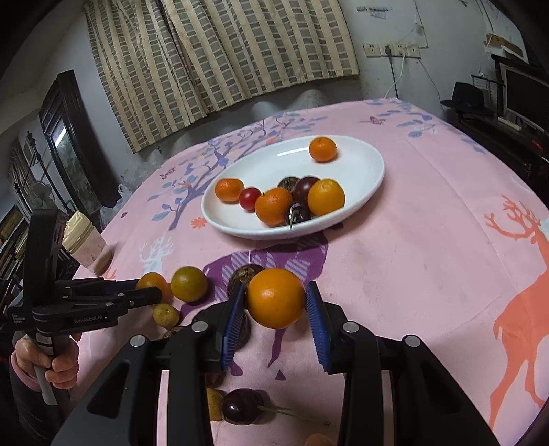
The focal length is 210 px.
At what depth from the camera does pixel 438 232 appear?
159 mm

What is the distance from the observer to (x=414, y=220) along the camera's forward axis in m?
0.18

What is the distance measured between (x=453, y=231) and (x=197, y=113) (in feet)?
3.48

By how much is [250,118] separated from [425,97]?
3.355 feet

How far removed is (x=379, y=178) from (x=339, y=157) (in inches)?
5.23

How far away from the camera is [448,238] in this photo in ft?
0.49

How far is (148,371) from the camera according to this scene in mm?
51

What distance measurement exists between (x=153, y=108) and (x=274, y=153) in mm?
1099

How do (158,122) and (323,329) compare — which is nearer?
(323,329)

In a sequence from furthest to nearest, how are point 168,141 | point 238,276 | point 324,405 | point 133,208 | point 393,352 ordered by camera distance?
point 168,141 → point 133,208 → point 238,276 → point 324,405 → point 393,352

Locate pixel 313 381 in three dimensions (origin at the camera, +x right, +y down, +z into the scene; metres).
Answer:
(0.026, 0.106, 0.111)

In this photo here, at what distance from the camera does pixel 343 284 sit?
164 millimetres

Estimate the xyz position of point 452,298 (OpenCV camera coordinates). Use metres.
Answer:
(0.137, 0.056, 0.111)

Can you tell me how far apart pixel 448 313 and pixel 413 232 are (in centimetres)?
8.8

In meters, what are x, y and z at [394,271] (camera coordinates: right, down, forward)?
(0.100, 0.039, 0.153)

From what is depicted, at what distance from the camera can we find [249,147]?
0.51 metres

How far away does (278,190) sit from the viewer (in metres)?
0.23

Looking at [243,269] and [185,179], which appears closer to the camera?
[243,269]

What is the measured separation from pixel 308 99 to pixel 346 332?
1.16m

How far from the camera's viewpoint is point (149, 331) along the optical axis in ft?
0.60

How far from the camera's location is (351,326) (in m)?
0.07

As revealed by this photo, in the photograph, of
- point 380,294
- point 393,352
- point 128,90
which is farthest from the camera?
point 128,90

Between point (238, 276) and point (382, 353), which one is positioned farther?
point (238, 276)
